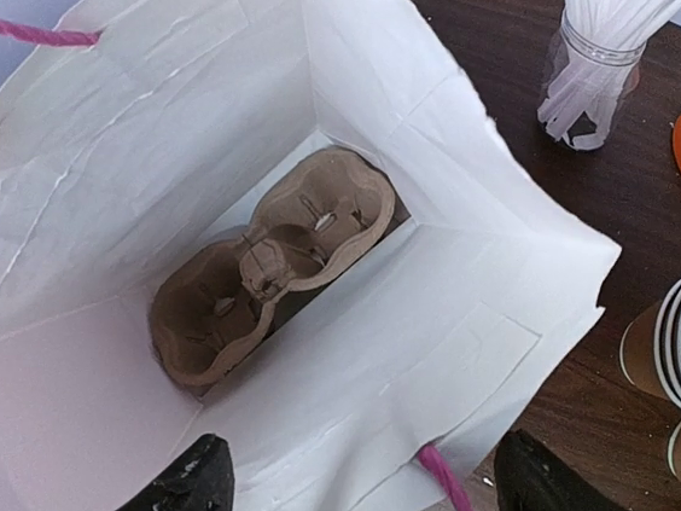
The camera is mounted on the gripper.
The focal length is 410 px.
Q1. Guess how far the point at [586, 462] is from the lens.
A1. 24.4 cm.

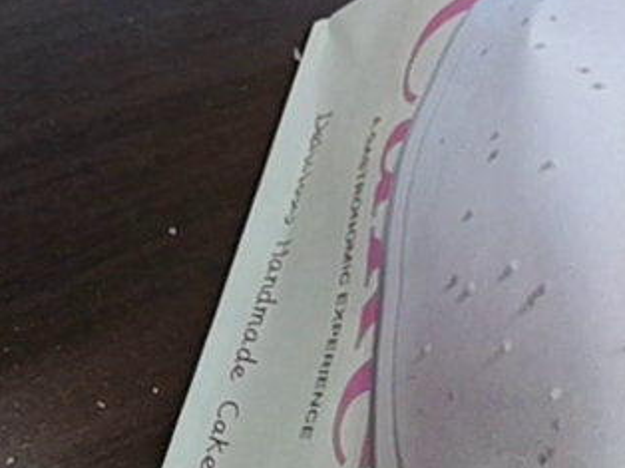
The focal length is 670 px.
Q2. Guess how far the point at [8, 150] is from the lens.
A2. 16.4 cm.

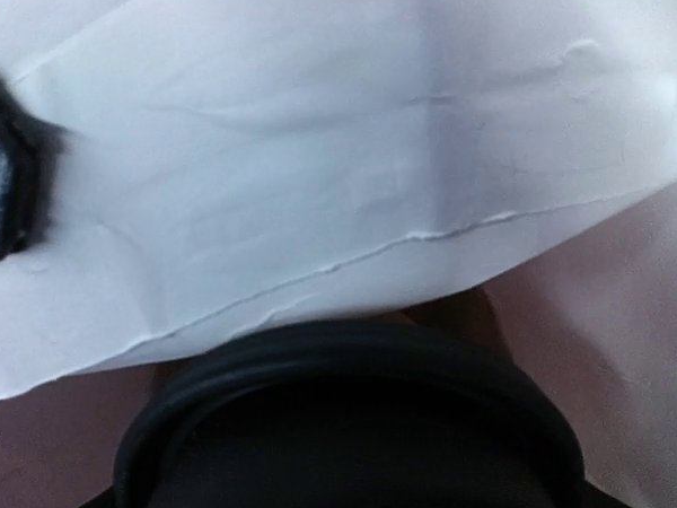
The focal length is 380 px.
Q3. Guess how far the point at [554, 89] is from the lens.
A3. 4.4 cm.

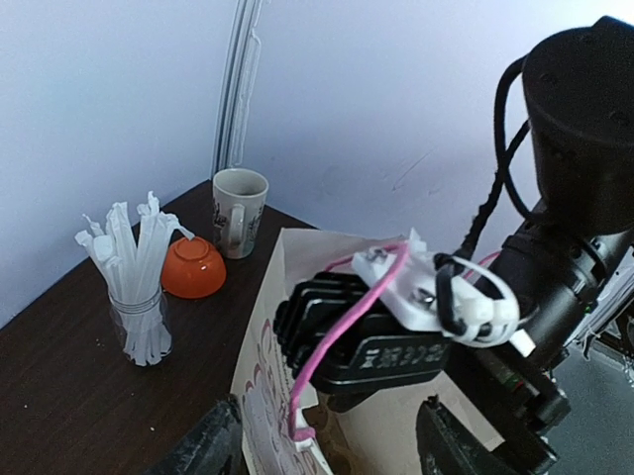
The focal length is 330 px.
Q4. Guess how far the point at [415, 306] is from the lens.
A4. 8.7 cm.

